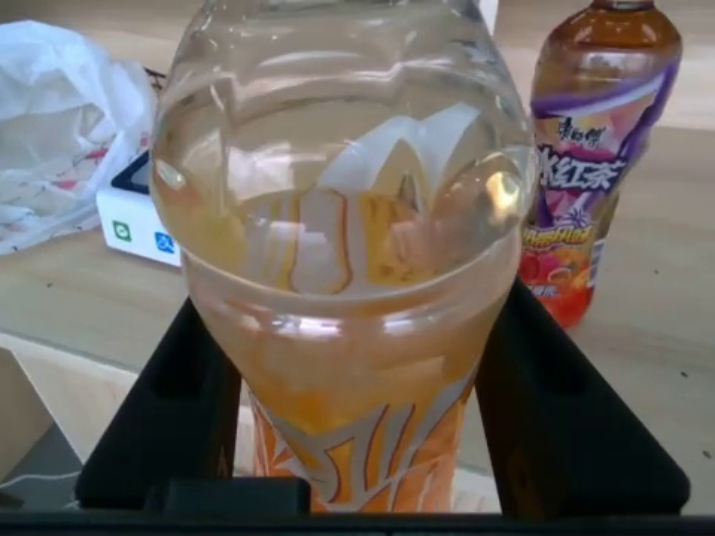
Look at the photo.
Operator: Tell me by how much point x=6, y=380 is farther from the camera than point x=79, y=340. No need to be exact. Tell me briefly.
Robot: By about 84 centimeters.
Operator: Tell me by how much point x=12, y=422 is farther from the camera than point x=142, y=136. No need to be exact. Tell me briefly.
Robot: By about 72 centimeters.
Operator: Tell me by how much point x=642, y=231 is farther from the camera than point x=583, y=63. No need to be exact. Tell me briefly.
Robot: By about 20 centimeters.
